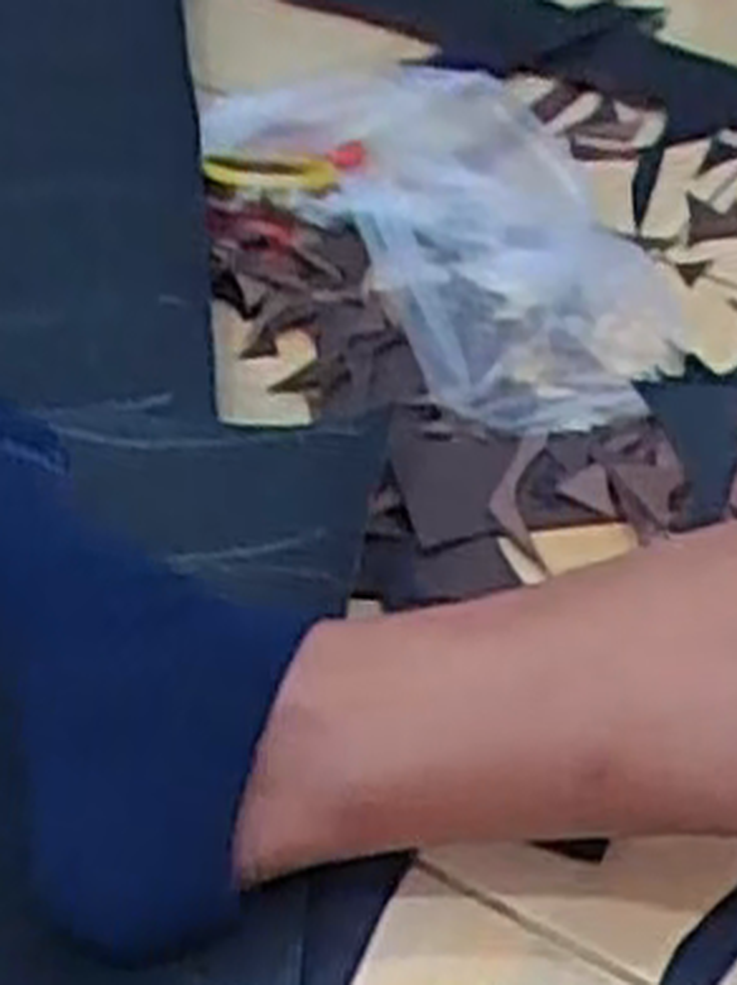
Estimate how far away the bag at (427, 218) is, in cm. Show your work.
Edge pixels: (304, 81), (637, 416)
Actual size ≈ 24.6 cm
Apparent size = √((637 − 304)² + (416 − 81)²) = 472 px
Focal length ≈ 1630 px
Distance from the camera = focal length × actual size / apparent size = 1630 × 24.6 / 472 = 85.0 cm
